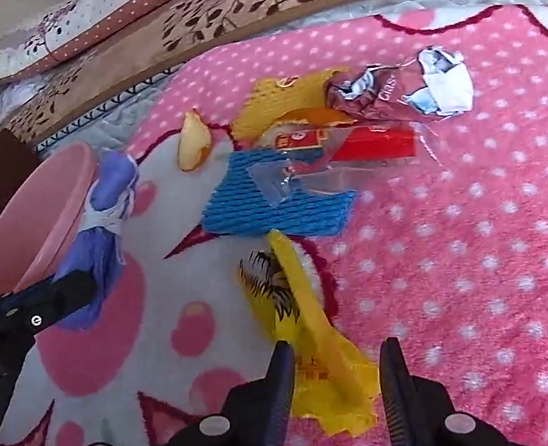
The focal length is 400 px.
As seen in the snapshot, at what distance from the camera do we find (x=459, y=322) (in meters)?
0.14

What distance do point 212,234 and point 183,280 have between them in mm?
33

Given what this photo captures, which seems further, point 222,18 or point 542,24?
point 222,18

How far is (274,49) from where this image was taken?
1.093ft

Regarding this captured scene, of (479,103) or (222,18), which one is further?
(222,18)

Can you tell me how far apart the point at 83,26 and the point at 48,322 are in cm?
84.6

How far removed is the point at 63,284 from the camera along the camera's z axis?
0.601 ft

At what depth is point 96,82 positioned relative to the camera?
25.35 inches

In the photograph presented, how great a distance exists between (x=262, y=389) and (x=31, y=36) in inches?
45.32

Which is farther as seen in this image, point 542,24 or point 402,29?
point 402,29

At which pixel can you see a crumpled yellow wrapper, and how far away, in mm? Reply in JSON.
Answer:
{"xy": [311, 331], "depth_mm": 134}

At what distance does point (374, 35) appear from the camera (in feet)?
0.92

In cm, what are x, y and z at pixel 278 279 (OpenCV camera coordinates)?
(0.2, 2.3, 15.9)

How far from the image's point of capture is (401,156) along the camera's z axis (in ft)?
0.44

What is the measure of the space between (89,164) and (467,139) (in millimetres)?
303

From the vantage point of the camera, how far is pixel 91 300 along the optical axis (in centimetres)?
19.4

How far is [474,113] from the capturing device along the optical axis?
19.8cm

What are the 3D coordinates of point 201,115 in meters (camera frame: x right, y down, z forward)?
(-0.063, -0.092, 0.328)
